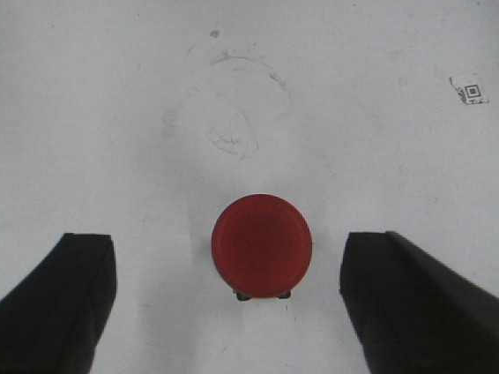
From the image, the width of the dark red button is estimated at 0.040 m.
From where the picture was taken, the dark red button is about 0.172 m away.
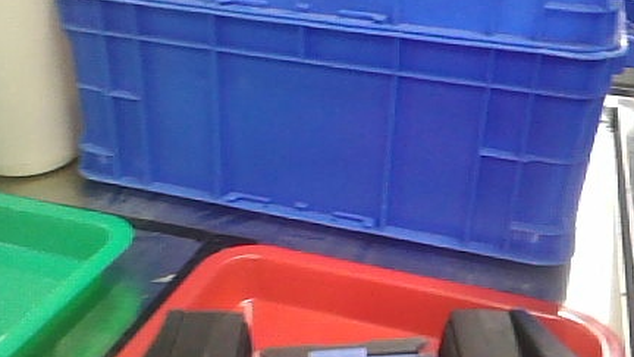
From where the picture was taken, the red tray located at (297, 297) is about 0.467 m away.
